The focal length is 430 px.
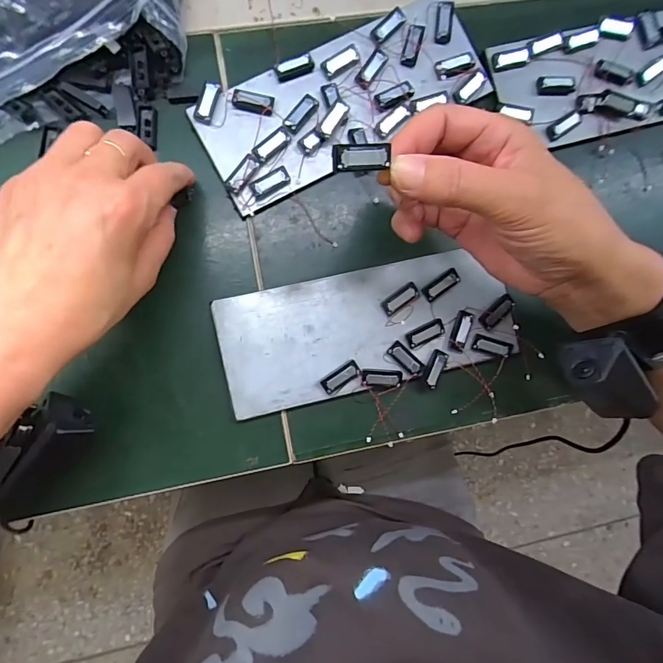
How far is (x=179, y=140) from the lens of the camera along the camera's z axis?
291 millimetres

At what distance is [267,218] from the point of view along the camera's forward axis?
0.30 metres

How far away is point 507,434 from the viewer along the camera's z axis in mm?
1070

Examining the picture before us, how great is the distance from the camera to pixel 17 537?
939 mm

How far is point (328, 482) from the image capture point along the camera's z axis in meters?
0.47

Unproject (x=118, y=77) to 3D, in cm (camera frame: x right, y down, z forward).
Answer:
(-14.1, -16.8, 28.6)

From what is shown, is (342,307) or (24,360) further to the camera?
(342,307)

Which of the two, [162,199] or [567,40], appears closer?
[162,199]

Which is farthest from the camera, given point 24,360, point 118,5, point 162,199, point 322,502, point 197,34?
point 322,502

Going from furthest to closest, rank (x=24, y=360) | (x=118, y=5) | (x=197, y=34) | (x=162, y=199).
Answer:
(x=197, y=34) > (x=118, y=5) > (x=162, y=199) > (x=24, y=360)

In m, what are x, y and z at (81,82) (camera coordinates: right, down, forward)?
(-0.164, -0.163, 0.284)

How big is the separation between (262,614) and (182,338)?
0.19 meters

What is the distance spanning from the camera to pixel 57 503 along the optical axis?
264 millimetres

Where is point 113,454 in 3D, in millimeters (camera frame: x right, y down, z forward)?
(-140, 79, 279)

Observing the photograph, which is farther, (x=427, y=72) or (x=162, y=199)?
(x=427, y=72)

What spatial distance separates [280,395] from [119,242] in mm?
137

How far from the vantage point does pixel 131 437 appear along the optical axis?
0.929 feet

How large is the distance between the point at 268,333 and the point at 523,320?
17.7 cm

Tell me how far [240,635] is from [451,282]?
26.3 cm

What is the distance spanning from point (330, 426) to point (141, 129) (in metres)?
0.24

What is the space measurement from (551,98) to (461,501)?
0.41 m

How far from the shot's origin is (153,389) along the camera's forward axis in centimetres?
28.9

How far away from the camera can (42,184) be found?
203mm
